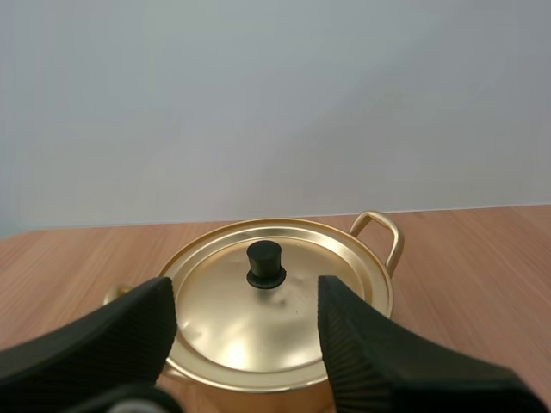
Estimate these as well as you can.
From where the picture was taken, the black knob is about twenty-two centimetres away.
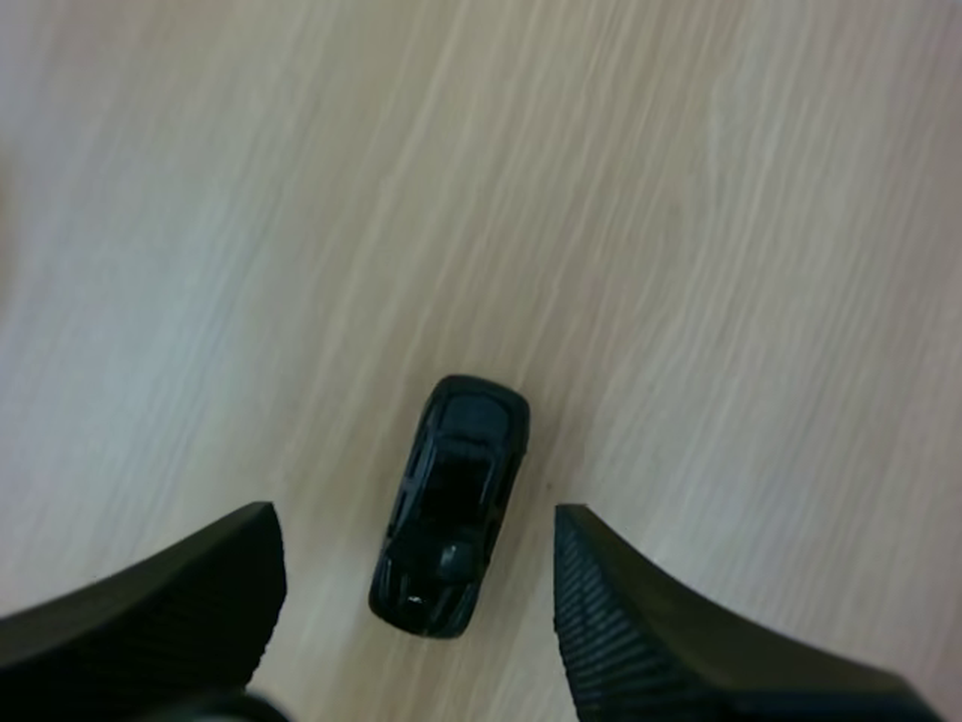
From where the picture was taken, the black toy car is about fourteen centimetres away.
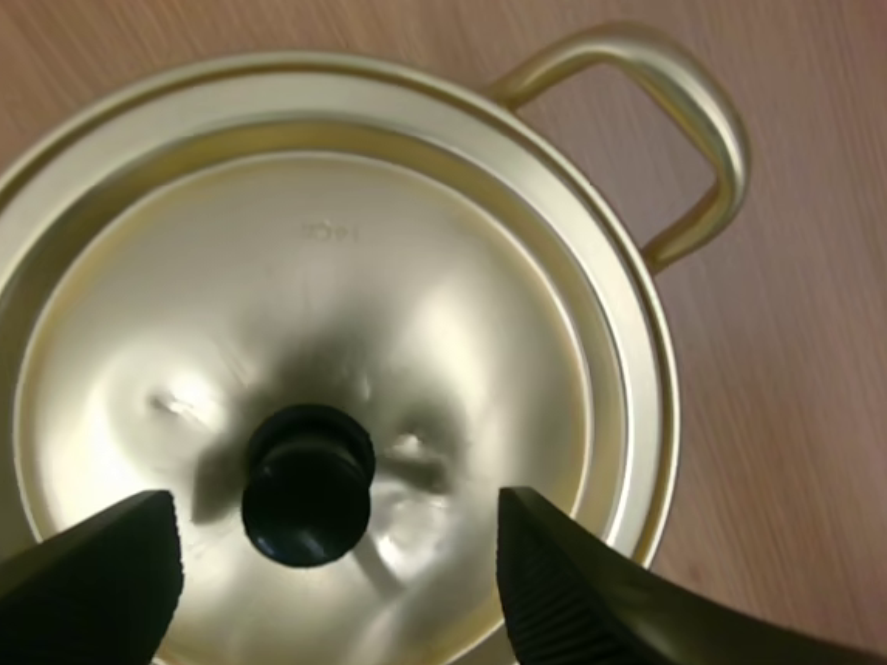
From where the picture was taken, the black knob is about eleven centimetres away.
